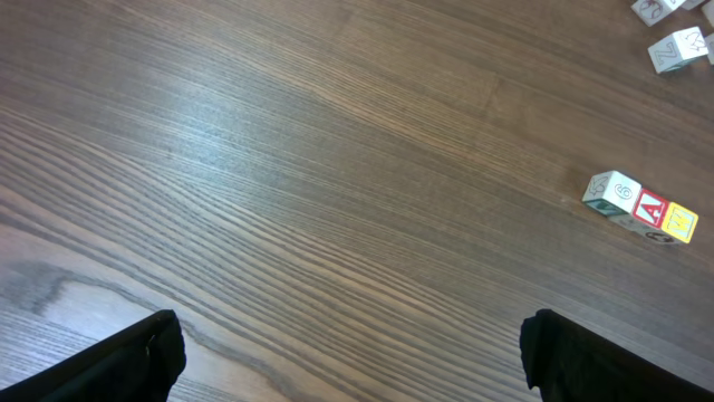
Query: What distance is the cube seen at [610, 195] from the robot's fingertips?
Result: 0.329 m
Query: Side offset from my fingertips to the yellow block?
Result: right 0.297 m
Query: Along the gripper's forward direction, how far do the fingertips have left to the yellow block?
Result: 0.219 m
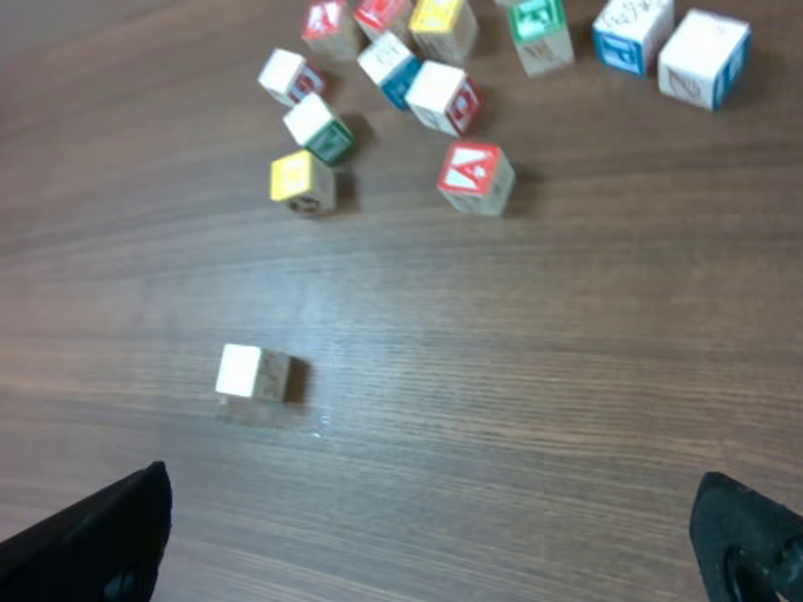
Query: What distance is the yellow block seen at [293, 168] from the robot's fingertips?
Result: 0.303 m
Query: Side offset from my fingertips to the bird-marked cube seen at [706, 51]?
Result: right 0.135 m
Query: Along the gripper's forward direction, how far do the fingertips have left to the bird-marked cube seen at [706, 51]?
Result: 0.223 m
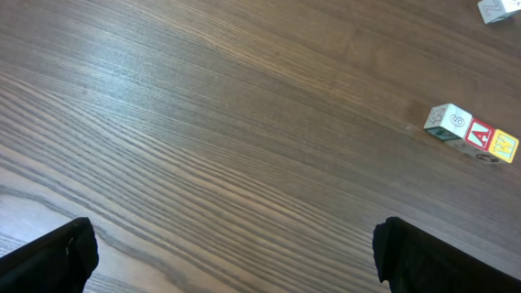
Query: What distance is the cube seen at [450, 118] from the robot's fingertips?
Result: 0.334 m
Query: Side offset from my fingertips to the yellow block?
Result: right 0.297 m
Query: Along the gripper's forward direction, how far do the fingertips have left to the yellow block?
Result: 0.219 m
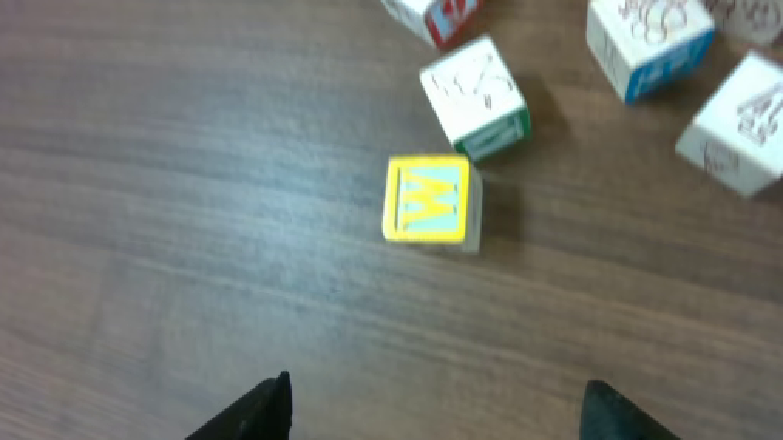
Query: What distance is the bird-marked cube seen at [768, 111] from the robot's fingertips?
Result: 0.136 m
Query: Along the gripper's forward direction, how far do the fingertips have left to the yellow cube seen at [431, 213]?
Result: 0.087 m
